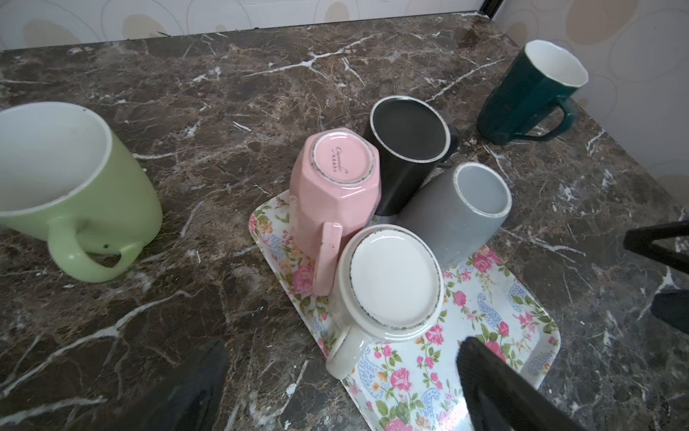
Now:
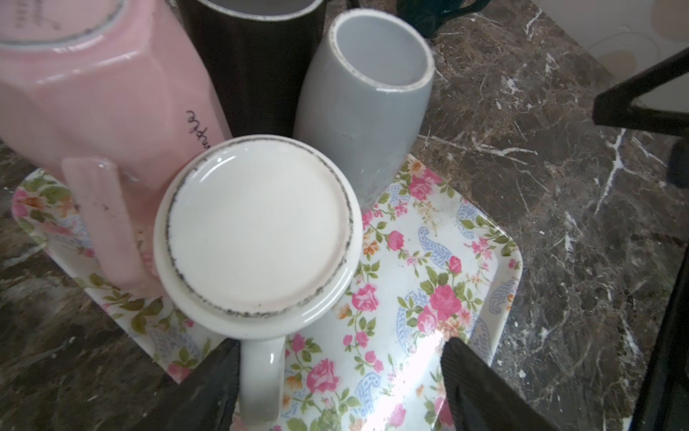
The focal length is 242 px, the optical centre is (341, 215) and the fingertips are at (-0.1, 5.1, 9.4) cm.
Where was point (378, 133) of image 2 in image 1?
[470, 234]
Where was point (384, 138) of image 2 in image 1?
[472, 237]
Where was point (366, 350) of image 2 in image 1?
[432, 371]
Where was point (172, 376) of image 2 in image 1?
[320, 346]
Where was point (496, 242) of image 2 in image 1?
[539, 319]
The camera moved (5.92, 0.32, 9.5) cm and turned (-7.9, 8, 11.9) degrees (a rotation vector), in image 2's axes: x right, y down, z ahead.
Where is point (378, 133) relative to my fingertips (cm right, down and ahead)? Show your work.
Match in image 1: (470, 234)
Lens distortion: small
Without the rotation = (470, 234) rotated by (7.9, -8, -11.9) degrees = (428, 178)
Parallax in x = 428 - 378 = 50 px
Pixels from centre = 428 - 341 = 87 px
Depth = (focal length * move right - pixels from centre * move ahead) / parallax = (242 * 5.92 - 87 * 9.5) / 50 = (1432.64 - 826.5) / 50 = 606.14 / 50 = 12.1 cm
Right of the camera: about 1.9 cm
Down from the camera: about -3.8 cm
Offset = (right, down, depth) - fingertips = (1.9, -3.8, 12.1) - (-0.1, 5.1, 9.4) = (2.0, -8.9, 2.7) cm
If I closed now, would that point be between the fingertips? no
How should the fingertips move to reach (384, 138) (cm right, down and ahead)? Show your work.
Match in image 1: (472, 237)
Lens distortion: small
Without the rotation = (472, 237) rotated by (7.9, -8, -11.9) degrees = (430, 181)
Parallax in x = 430 - 384 = 46 px
Pixels from centre = 430 - 341 = 89 px
Depth = (focal length * move right - pixels from centre * move ahead) / parallax = (242 * 5.92 - 89 * 9.5) / 46 = (1432.64 - 845.5) / 46 = 587.14 / 46 = 12.8 cm
Right of the camera: about 2.2 cm
Down from the camera: about -3.8 cm
Offset = (right, down, depth) - fingertips = (2.2, -3.8, 12.8) - (-0.1, 5.1, 9.4) = (2.3, -8.9, 3.4) cm
If I closed now, would that point be between the fingertips? no
